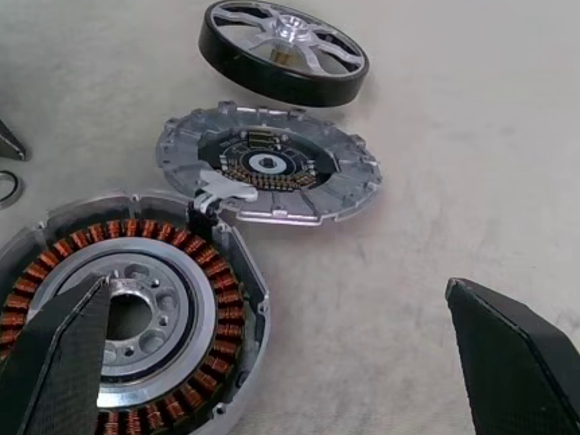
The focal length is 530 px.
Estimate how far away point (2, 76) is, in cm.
27.2
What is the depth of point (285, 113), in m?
0.247
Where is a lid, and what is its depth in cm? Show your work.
Position in the image: (312, 171)
Edges: (156, 152), (380, 177)
Span in pixels = sqrt((380 - 156)^2 + (177 - 152)^2) = 225 px
Real span ≈ 8.8 cm
Distance from the camera = focal length * real span / span in pixels = 530 * 8.8 / 225 = 20.7 cm
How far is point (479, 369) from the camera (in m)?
0.091
